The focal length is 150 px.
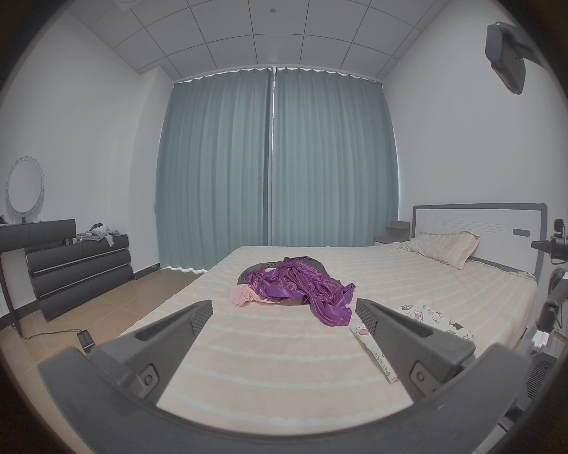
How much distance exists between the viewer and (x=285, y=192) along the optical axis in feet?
5.69

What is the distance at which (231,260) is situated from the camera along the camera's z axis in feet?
3.42

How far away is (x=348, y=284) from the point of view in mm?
603

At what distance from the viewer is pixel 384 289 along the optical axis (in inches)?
22.66

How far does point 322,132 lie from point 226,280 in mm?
1893

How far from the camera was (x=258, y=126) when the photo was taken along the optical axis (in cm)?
165.7

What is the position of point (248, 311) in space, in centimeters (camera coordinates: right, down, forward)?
(-11.8, 28.7, 47.2)

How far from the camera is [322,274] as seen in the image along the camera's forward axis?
62.2 centimetres

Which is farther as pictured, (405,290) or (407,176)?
(407,176)

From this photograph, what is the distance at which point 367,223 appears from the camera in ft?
5.91

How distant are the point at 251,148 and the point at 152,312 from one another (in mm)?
1790

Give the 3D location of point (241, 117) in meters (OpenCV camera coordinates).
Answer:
(-0.515, -1.384, 1.640)

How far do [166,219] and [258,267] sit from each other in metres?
1.75

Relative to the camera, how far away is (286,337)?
355mm

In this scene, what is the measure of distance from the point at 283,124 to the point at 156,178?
5.979 feet

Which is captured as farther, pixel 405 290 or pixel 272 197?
pixel 272 197

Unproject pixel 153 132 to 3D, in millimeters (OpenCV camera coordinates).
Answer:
(-1722, -1254, 1446)

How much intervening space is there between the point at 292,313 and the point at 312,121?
2.04 metres

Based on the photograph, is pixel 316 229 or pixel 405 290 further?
pixel 316 229

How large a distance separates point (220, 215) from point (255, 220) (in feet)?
1.41

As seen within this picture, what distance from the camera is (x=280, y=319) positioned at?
0.43 meters
